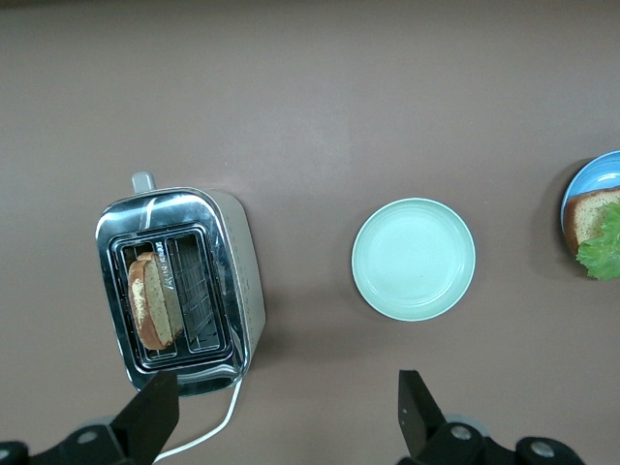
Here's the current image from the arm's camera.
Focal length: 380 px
**Would a gripper entering from the left border of the photo reach the toaster sooner than one entering from the right border?**
yes

**If the gripper moved a little to the left in this view, would it get closer to the toaster?**
yes

